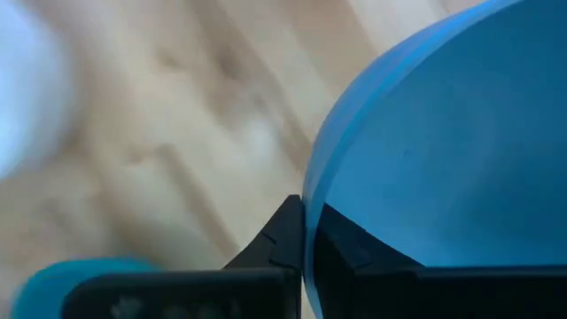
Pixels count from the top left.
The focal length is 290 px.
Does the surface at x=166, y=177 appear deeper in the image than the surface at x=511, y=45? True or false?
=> True.
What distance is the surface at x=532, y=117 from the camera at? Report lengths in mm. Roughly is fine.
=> 116
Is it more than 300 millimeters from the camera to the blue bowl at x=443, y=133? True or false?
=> False.
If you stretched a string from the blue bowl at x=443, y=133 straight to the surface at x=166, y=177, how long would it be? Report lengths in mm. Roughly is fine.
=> 217
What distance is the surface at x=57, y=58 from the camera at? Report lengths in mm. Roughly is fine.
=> 254
